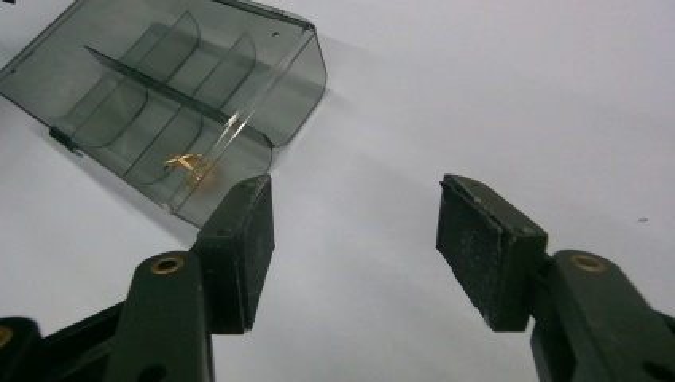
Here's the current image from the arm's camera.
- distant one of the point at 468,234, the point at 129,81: The point at 129,81
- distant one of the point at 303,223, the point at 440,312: The point at 303,223
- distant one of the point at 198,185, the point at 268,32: The point at 268,32
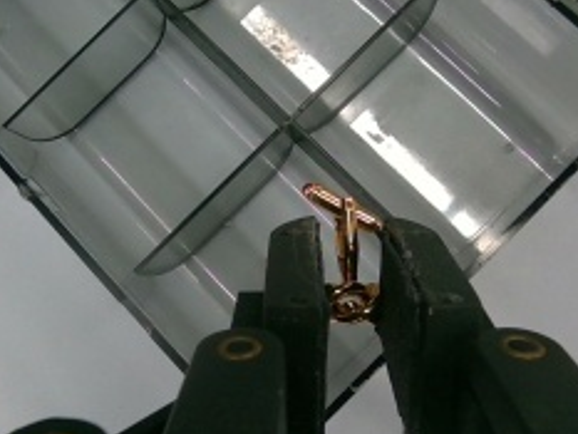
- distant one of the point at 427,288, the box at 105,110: The box at 105,110
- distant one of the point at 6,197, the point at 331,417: The point at 6,197
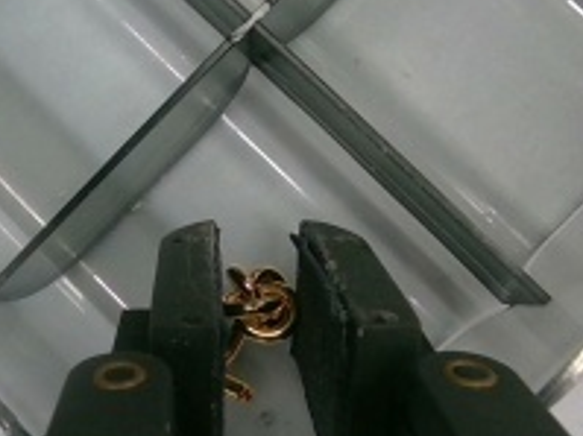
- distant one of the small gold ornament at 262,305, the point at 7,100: The point at 7,100
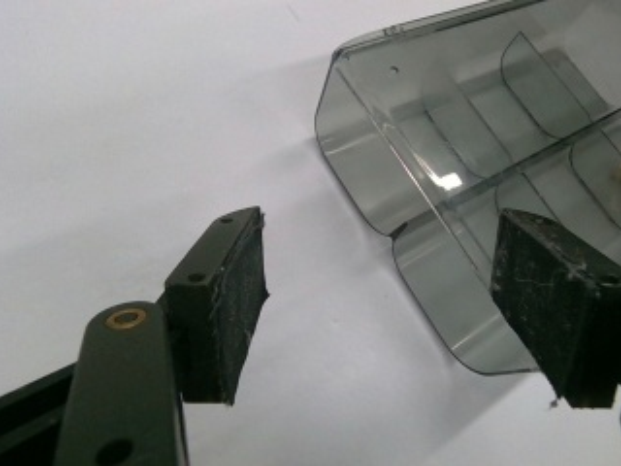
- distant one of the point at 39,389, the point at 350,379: The point at 350,379
